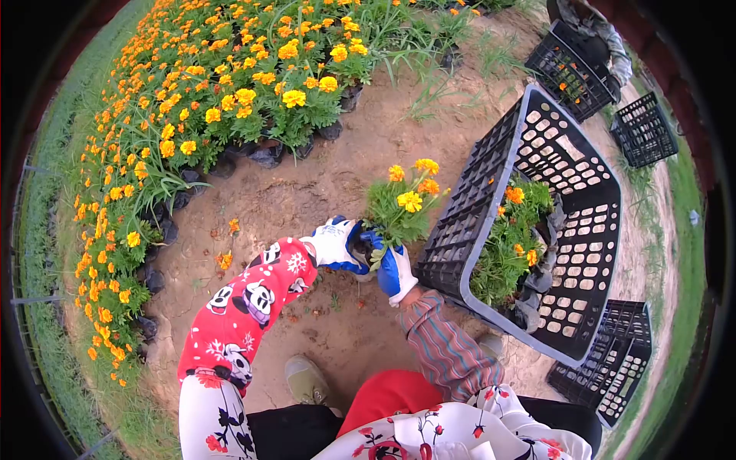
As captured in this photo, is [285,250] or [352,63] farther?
[352,63]

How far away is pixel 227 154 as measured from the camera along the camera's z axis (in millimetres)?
489

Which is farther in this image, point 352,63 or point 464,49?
point 464,49

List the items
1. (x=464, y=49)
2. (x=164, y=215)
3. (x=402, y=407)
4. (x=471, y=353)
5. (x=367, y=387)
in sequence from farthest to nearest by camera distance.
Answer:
(x=464, y=49)
(x=164, y=215)
(x=367, y=387)
(x=402, y=407)
(x=471, y=353)

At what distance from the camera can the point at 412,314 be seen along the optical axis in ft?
1.153

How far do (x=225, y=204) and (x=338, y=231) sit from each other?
0.352 m

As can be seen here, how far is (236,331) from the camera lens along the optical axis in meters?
0.235

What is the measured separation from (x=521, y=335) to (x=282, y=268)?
1.148 feet

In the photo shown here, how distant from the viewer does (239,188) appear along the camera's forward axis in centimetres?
53.7

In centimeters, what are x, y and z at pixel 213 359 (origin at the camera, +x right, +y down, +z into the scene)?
(-16.0, 12.2, 18.9)

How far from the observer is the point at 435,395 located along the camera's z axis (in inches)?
14.79

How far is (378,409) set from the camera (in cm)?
32.6

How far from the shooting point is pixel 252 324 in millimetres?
270

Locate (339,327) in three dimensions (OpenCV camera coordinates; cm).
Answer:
(-5.6, 19.0, 51.1)

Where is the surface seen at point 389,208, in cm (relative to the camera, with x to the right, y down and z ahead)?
(3.8, -5.3, 35.4)

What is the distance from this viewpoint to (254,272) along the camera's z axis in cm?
30.3

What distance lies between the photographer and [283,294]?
0.317 meters

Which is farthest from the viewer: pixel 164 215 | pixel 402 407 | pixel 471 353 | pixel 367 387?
pixel 164 215

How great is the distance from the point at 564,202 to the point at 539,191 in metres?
0.160

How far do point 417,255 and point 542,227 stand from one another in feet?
1.127

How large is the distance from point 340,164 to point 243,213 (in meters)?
0.271

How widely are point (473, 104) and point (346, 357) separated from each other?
780 millimetres

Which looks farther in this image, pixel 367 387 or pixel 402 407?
pixel 367 387
